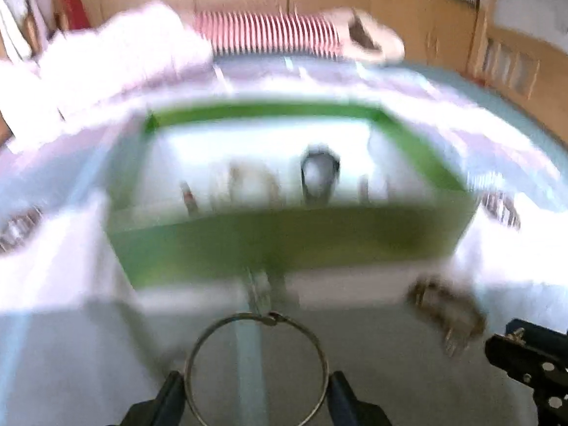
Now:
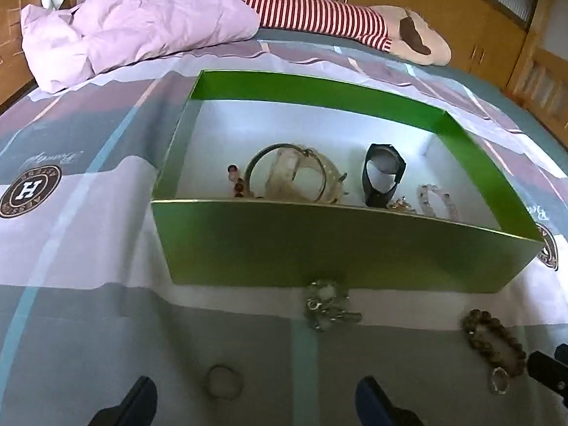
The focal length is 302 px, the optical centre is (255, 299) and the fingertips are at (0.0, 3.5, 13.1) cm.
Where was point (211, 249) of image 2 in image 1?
[162, 260]
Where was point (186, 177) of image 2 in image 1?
[144, 202]
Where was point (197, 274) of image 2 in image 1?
[153, 281]
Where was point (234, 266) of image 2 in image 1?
[184, 271]
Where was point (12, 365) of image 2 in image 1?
[10, 374]
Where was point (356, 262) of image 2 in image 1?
[296, 251]
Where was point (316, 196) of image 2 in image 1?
[256, 200]
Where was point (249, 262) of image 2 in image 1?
[196, 266]
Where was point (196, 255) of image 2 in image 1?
[150, 267]
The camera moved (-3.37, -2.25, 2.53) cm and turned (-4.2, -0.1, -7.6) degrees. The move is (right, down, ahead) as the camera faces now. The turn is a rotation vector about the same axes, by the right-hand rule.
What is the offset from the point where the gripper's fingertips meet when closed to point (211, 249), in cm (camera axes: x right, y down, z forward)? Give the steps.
Match in image 1: (162, 260)
Lens distortion: too large to triangulate
Depth ≈ 15.8 cm
Right of the camera = (x - centre x) · depth / focal length = (211 - 255) · 15.8 / 302 = -2.3 cm
Down from the camera = (y - centre y) · depth / focal length = (249 - 299) · 15.8 / 302 = -2.6 cm
From the fingertips = (right, down, depth) - fingertips = (-2.3, -2.6, 15.8) - (0.0, 3.5, 13.1) = (-2.3, -6.1, 2.7) cm
Between the fingers? no
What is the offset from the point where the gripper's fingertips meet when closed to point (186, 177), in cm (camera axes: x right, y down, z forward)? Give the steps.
Match in image 1: (144, 202)
Lens distortion: too large to triangulate
Depth ≈ 20.4 cm
Right of the camera ≈ -5.0 cm
Down from the camera ≈ -8.9 cm
From the fingertips = (right, down, depth) - fingertips = (-5.0, -8.9, 20.4) - (0.0, 3.5, 13.1) = (-5.0, -12.4, 7.3) cm
Between the fingers? no
